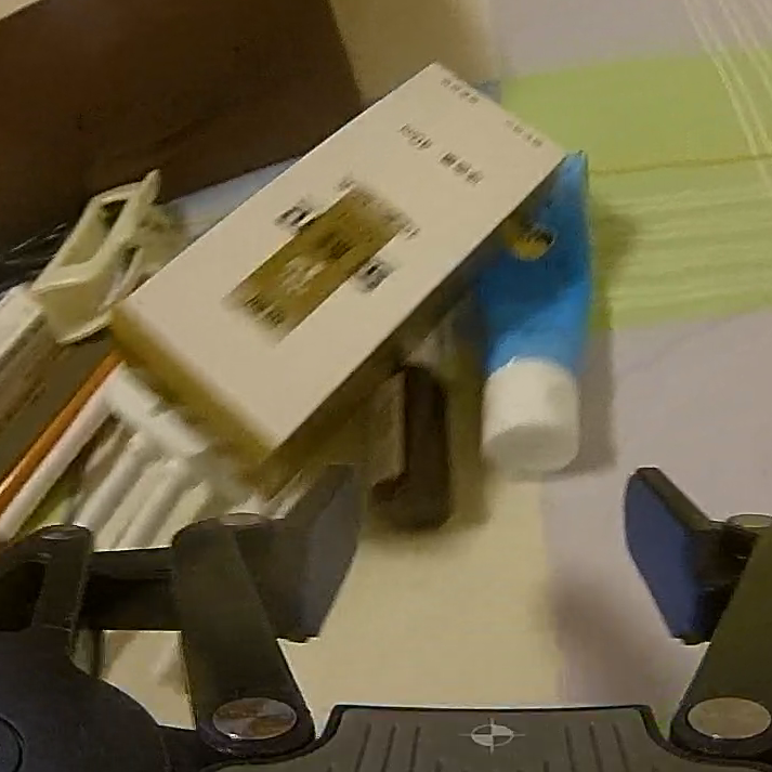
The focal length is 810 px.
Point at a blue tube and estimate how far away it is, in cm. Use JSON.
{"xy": [537, 287], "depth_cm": 26.6}
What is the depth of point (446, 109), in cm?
26.4
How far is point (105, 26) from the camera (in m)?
0.28
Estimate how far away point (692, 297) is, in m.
0.28
